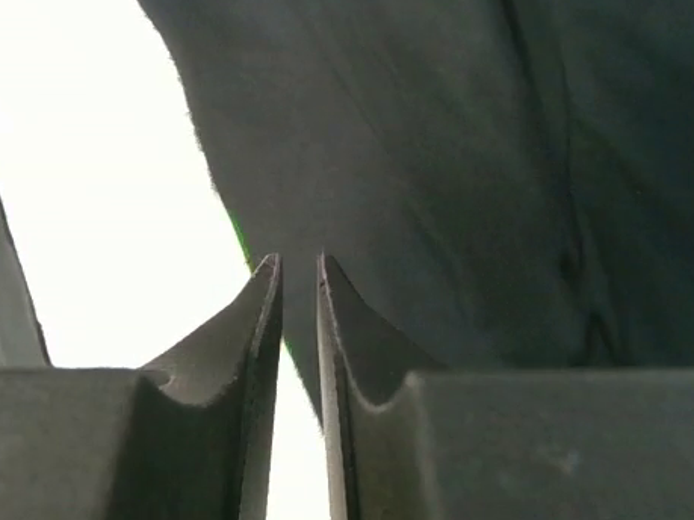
sideways alignment to the black cloth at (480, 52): right: 5.6 cm
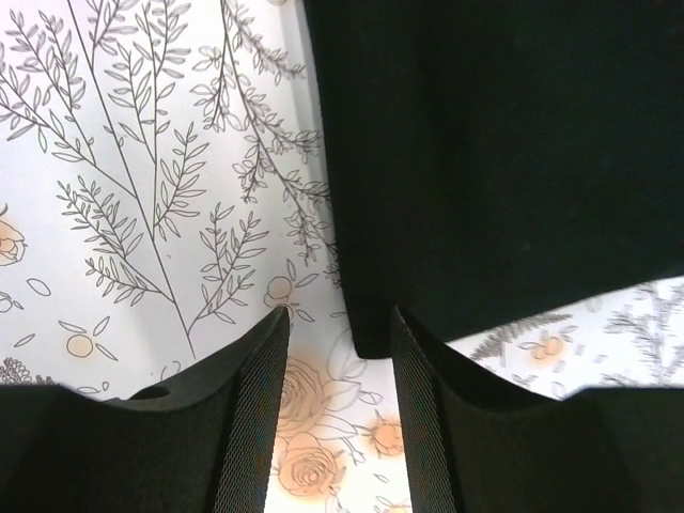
sideways alignment to the black cloth at (504, 134): right: 6.0 cm
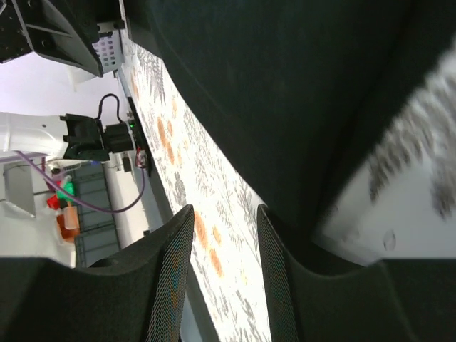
sideways alignment to the black cloth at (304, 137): right: 2.6 cm
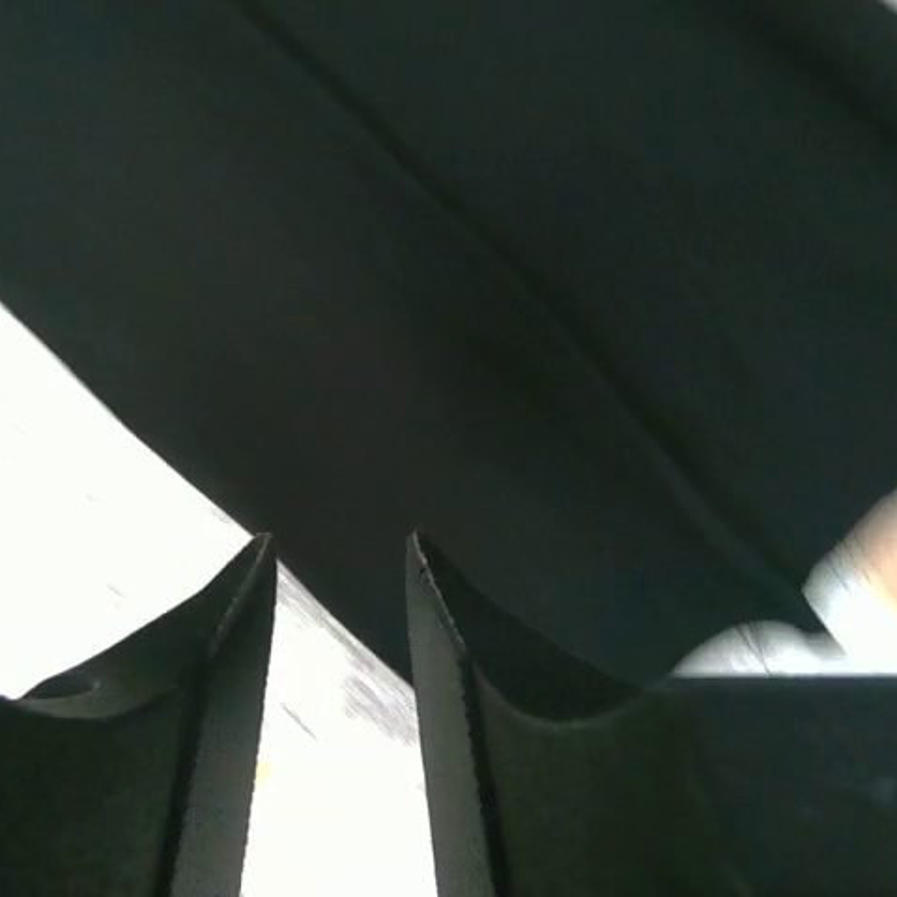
sideways alignment to the black cloth at (555, 284): right: 6.3 cm
